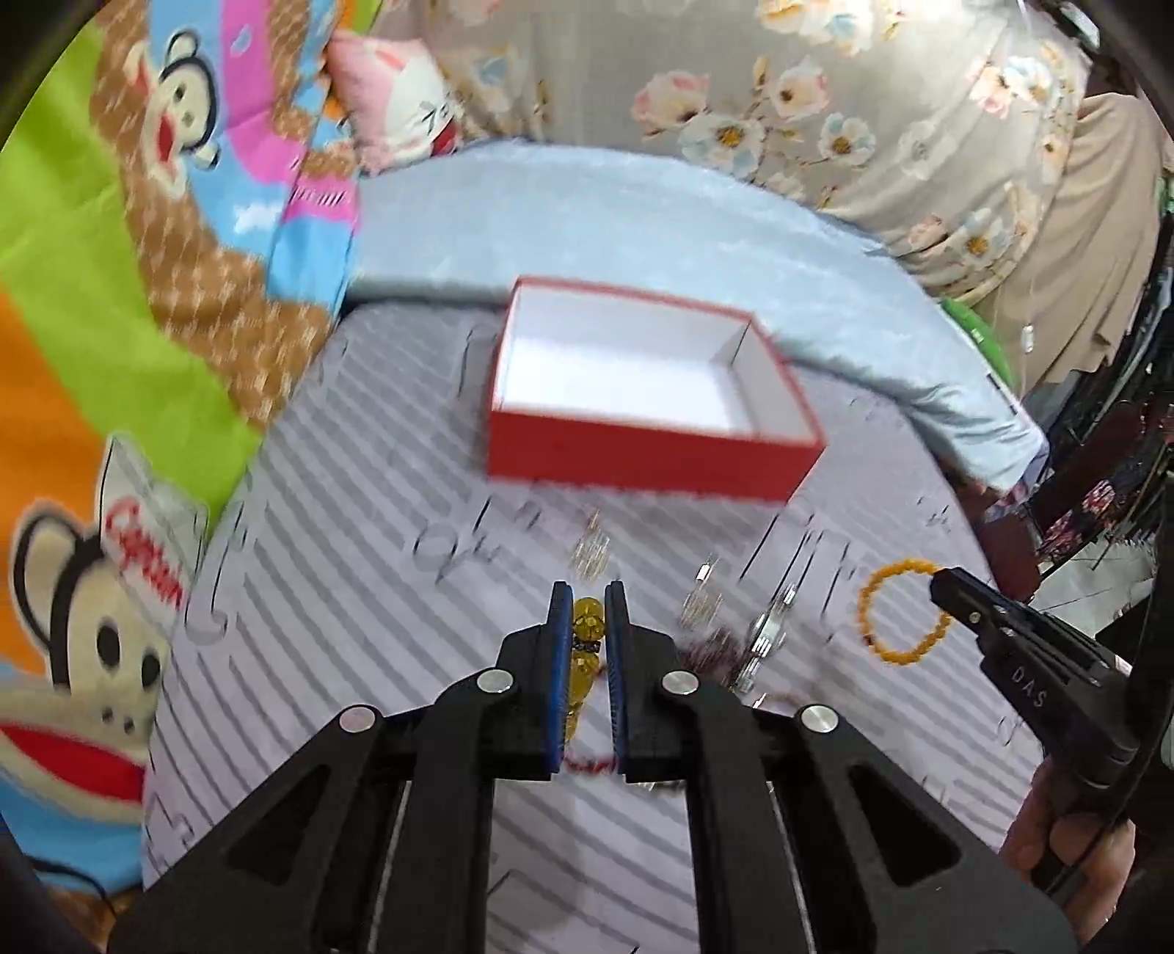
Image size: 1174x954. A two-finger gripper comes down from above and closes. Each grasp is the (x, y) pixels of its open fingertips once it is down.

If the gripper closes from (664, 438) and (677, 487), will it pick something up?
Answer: Yes

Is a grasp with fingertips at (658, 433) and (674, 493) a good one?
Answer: Yes

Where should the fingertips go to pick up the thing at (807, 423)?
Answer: [[469, 407], [521, 395]]

